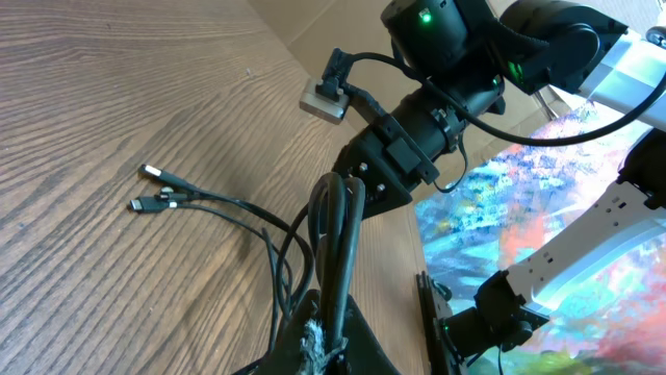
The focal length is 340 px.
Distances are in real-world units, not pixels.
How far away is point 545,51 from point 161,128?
34.4 centimetres

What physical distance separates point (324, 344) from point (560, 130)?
42.17 inches

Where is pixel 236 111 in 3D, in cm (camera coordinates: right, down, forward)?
(-13.6, -10.7, 47.2)

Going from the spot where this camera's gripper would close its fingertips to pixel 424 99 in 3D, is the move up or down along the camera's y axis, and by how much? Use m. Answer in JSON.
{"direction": "up", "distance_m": 0.110}

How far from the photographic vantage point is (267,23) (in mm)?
872

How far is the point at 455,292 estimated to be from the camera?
3.938 feet

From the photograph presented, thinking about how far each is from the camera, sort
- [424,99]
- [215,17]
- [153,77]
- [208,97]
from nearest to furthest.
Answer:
[424,99]
[153,77]
[208,97]
[215,17]

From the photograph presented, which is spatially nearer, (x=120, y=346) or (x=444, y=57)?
(x=120, y=346)

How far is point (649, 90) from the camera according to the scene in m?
0.299

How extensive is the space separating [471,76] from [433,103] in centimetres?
4.2

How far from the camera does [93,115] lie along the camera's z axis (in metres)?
0.274

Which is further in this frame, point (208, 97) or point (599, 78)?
point (208, 97)

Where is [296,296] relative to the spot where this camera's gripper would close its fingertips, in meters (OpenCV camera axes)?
(-0.037, 0.074, 0.242)

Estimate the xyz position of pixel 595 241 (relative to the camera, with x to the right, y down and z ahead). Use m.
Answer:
(0.312, 0.063, 0.400)

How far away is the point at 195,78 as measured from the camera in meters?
0.433

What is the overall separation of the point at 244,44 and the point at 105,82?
0.384 metres

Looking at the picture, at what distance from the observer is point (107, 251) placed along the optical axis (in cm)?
22.1

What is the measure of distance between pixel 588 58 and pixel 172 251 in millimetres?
363

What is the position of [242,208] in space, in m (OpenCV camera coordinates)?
(-0.097, 0.022, 0.360)

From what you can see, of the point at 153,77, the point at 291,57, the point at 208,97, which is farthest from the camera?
the point at 291,57

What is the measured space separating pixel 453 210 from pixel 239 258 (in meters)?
0.888

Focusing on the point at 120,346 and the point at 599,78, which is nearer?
the point at 120,346

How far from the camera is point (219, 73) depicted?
49.5 cm

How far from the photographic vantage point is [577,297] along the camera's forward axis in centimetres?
117.0

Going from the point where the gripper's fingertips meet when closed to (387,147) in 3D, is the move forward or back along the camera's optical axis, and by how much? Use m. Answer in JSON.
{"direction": "forward", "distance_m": 0.166}

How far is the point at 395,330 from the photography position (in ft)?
1.564

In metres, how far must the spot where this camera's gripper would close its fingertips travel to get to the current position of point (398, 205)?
0.183
